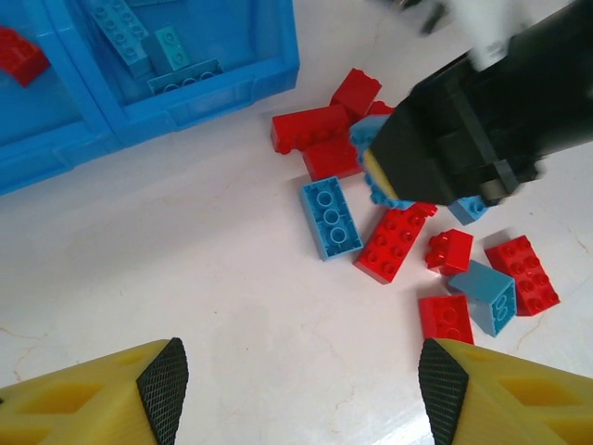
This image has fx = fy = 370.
In a left-right flipped copy of this picture, which side would the small red lego seen at x=513, y=259 be on relative to the long blue brick seen at x=330, y=220, left or right? Answer: Left
Would the small red lego seen at x=513, y=259 have to move leftward in the image to sit directly above or below the long blue brick seen at x=330, y=220? Answer: Yes
